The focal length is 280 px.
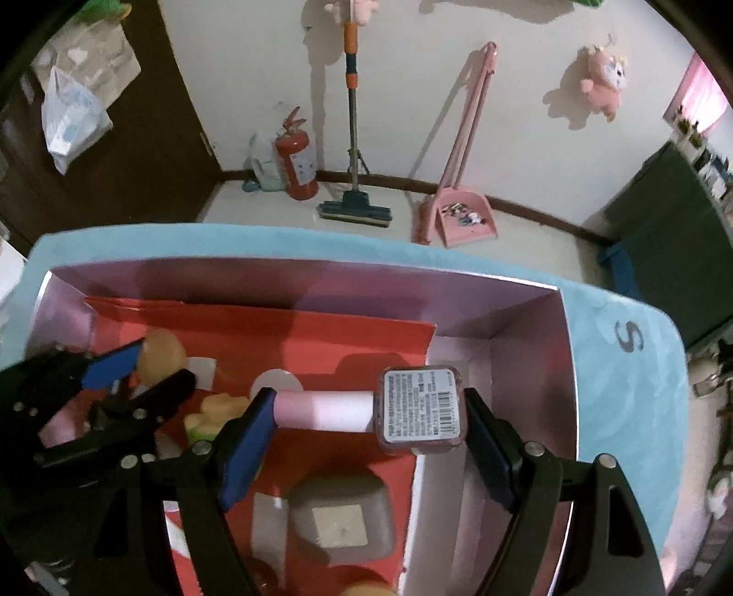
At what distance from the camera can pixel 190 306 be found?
0.130m

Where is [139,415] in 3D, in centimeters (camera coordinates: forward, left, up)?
(9.1, 10.5, -4.5)

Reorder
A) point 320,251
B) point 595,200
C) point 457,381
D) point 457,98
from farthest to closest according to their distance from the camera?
point 595,200 > point 457,98 > point 320,251 > point 457,381

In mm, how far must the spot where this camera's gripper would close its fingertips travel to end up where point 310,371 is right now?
35

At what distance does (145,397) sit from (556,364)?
0.598ft

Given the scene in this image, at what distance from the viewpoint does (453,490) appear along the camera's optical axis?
127 millimetres

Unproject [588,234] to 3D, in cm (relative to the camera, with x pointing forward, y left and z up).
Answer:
(101.4, -108.1, 40.6)

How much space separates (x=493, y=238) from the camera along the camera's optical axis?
1021mm

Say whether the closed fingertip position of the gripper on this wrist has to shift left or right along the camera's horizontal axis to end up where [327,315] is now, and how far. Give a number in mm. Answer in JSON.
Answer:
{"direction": "left", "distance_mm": 19}

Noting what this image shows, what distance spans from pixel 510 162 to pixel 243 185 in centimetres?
113.5

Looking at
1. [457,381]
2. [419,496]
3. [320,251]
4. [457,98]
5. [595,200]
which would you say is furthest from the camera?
[595,200]

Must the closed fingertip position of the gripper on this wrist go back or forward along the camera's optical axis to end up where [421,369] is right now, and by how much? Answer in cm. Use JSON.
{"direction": "back", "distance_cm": 1.8}

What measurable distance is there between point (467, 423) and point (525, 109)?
0.998 metres

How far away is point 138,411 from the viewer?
93 mm

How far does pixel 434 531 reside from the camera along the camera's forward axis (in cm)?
11.8

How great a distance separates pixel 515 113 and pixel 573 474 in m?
1.010

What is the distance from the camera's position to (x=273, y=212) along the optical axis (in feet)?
3.482

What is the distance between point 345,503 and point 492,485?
6.8 centimetres

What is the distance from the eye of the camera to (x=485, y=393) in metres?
0.143

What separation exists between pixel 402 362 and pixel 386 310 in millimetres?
32

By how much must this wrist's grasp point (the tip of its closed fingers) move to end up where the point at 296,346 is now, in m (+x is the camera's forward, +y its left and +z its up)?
(0.018, 0.039, 0.021)

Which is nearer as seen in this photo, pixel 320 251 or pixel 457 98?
pixel 320 251

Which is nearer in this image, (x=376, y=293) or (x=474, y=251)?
(x=376, y=293)

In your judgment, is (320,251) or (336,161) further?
(336,161)

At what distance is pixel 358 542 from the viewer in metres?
0.099

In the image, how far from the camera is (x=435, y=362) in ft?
0.495

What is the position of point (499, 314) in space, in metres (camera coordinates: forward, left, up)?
(0.119, -0.060, 0.002)
